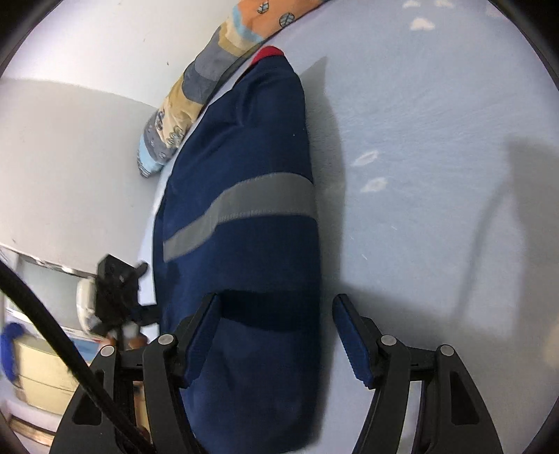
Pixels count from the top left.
<question>distance camera the pale blue cloud-print bed sheet @ (437,140)</question>
<answer>Roughly 7.5 centimetres</answer>
<question>Which is at a greater distance from the camera, the point at (331,138) or the point at (425,259)?</question>
<answer>The point at (331,138)</answer>
<question>Find the distance between the long patchwork bolster @ (196,91) and the camera.</question>
<answer>Roughly 48.3 centimetres</answer>
